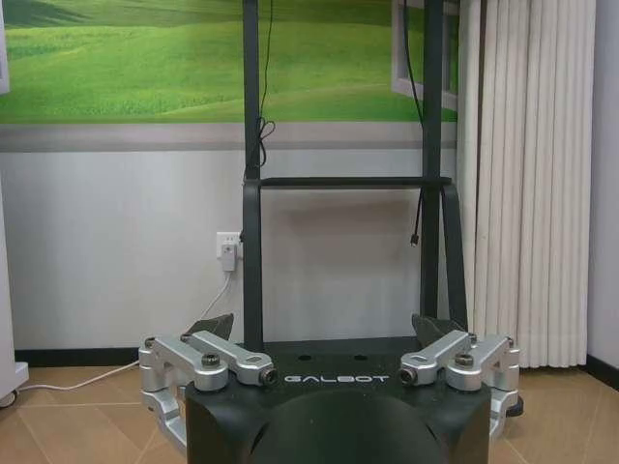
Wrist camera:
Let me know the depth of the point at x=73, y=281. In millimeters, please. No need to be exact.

1201 millimeters

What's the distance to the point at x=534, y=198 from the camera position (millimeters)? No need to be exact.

1088 millimeters

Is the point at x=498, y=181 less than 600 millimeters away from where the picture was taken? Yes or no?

no

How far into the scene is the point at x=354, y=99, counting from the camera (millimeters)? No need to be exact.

1184 millimeters

